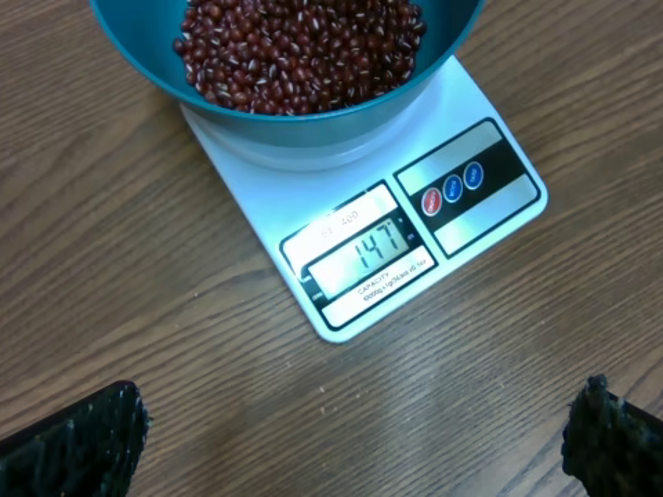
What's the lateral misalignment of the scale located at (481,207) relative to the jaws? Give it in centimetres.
Right: 6.5 cm.
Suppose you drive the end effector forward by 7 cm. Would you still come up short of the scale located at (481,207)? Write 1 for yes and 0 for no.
1
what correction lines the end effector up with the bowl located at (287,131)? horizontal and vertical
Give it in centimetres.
Left: 3.1 cm; up: 3.5 cm.
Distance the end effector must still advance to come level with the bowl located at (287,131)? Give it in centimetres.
Around 11.3 cm.
